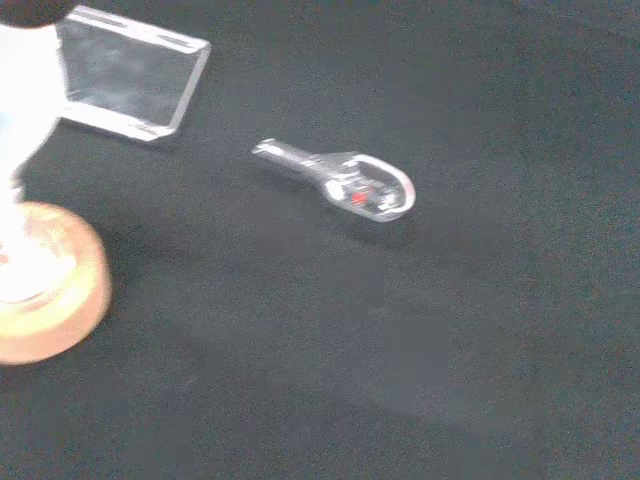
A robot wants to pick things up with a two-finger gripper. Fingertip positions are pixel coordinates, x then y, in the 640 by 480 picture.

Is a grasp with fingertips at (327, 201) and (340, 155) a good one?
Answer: Yes

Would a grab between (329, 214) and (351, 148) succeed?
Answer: Yes

